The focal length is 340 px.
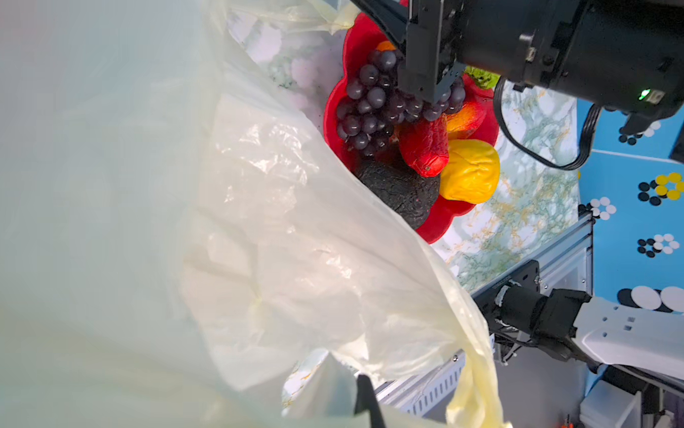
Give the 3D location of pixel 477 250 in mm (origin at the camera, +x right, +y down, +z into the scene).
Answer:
(212, 52, 528)

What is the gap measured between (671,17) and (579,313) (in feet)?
1.330

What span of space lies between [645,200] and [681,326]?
38.5cm

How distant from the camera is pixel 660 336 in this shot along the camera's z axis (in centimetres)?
35.2

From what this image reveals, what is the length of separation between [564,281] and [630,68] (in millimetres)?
647

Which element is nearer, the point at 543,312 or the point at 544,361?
the point at 543,312

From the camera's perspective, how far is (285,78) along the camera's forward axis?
32.7 centimetres

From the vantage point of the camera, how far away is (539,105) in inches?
22.08

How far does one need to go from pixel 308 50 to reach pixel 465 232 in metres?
0.330

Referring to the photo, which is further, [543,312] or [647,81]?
[543,312]

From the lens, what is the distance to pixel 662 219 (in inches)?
24.28

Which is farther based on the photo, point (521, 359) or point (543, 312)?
point (521, 359)

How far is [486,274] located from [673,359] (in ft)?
0.783

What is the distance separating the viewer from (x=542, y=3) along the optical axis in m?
0.159

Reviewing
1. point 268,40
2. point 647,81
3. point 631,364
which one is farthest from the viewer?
point 631,364

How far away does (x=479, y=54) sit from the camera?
0.188 m

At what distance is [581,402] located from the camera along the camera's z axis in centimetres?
80.6

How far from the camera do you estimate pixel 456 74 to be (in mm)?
211

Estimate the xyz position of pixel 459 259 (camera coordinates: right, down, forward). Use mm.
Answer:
(177, 62, 509)

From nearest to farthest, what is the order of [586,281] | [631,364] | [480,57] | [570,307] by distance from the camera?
[480,57] < [631,364] < [570,307] < [586,281]

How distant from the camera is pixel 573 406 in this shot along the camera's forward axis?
785 millimetres

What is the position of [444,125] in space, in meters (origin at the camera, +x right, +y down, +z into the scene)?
(0.107, -0.087, 0.350)

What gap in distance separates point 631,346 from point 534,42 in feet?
1.199
